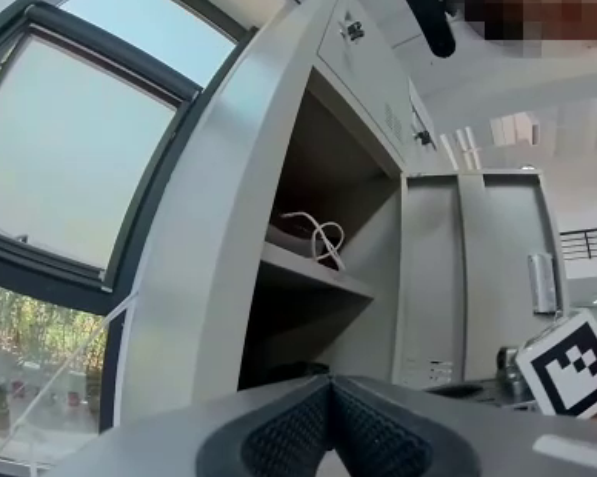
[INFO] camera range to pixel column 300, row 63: 234 millimetres.
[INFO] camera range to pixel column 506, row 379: 118 millimetres.
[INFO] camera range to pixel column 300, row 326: 465 millimetres.
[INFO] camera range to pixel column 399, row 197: 401 millimetres.
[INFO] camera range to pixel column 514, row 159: 4309 millimetres.
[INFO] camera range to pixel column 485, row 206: 300 millimetres.
